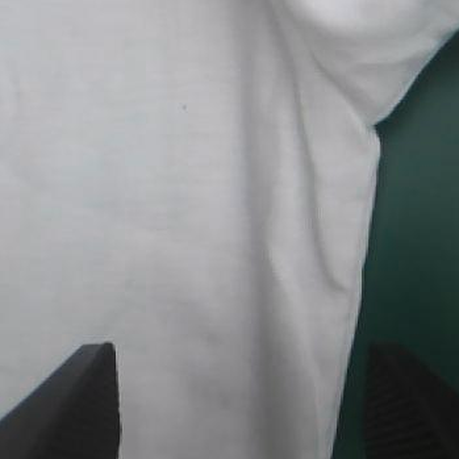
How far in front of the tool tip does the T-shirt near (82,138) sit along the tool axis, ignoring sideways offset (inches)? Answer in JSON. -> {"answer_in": 3.3}
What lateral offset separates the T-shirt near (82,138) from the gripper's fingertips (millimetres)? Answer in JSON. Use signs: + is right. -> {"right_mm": -45}
